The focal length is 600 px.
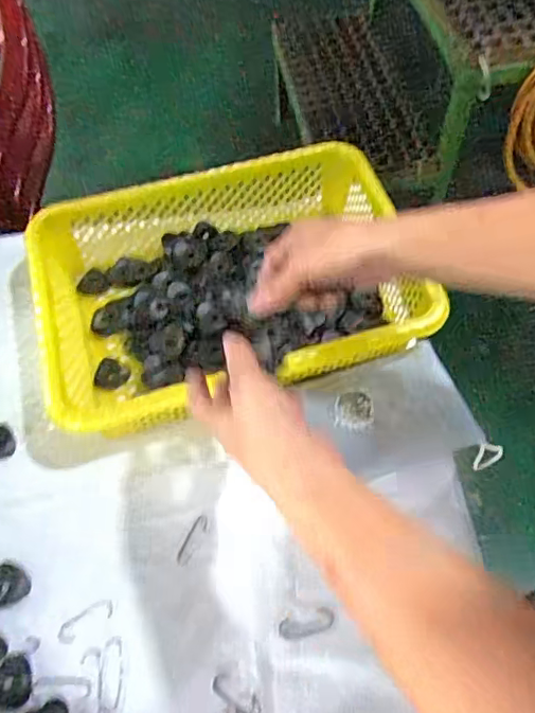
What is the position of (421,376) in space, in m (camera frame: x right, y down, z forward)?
(0.141, 0.018, 0.551)

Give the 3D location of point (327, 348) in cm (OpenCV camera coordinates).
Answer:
(5.2, -0.8, 51.6)

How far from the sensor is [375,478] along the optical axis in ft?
1.735

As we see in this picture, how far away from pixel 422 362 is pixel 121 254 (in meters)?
0.341

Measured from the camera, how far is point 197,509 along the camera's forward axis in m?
0.530

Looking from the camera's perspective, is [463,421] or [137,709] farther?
[463,421]

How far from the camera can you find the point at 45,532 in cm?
52.8

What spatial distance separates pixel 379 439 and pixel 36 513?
12.15 inches

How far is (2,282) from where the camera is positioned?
0.659 meters

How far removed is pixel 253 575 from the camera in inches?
19.74

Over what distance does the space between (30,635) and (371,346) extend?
358mm

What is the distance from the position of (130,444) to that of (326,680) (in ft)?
0.848

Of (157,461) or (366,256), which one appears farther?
(157,461)

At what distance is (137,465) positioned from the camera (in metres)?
0.558

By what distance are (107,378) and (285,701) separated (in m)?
0.326

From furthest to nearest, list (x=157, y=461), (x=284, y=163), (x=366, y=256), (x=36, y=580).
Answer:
1. (x=284, y=163)
2. (x=157, y=461)
3. (x=36, y=580)
4. (x=366, y=256)

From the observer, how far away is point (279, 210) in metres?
0.679

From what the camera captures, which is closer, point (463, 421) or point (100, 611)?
point (100, 611)

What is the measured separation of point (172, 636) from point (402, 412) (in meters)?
0.266

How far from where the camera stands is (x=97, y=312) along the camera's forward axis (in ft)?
2.073

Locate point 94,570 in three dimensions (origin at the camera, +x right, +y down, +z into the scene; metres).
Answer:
(-0.143, 0.177, 0.510)

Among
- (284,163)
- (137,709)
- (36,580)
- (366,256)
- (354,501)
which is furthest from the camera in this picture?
(284,163)

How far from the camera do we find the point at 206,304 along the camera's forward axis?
2.019 feet
